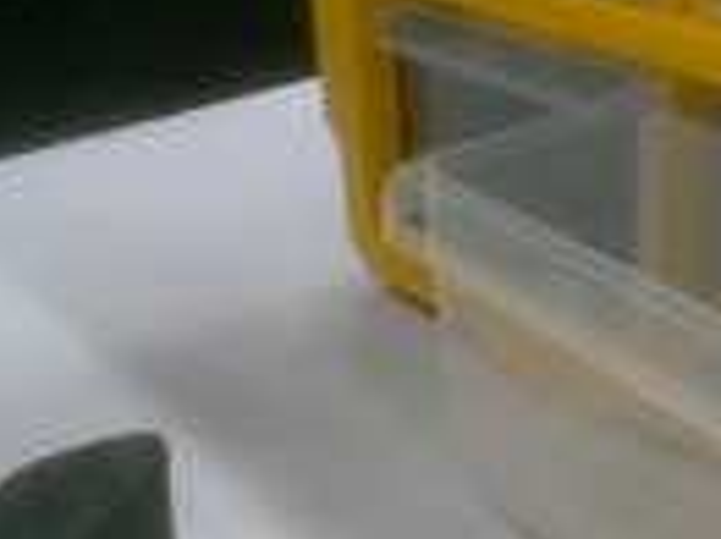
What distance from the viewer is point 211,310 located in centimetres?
43.0

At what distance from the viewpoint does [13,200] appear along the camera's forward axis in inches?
20.65

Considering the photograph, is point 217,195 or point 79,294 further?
point 217,195

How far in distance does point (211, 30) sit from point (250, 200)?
14.93 inches

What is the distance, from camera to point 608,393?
237 mm

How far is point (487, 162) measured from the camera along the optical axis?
0.267m

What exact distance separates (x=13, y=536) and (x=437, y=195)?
17.7cm

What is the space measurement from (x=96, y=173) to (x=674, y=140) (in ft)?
1.054

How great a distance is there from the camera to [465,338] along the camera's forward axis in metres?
0.277

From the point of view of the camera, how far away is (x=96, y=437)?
0.367 metres

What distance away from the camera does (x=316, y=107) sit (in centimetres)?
60.3

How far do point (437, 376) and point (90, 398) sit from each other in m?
0.108

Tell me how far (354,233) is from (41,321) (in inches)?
4.41

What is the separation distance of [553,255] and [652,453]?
0.153ft

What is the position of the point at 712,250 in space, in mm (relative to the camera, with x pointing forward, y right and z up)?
(286, 86, 5)

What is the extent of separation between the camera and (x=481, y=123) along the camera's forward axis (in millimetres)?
373

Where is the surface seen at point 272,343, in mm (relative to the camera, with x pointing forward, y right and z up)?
(406, -28, -26)

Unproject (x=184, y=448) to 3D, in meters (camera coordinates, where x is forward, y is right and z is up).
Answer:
(0.356, -0.050, -0.053)

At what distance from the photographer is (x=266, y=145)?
561mm
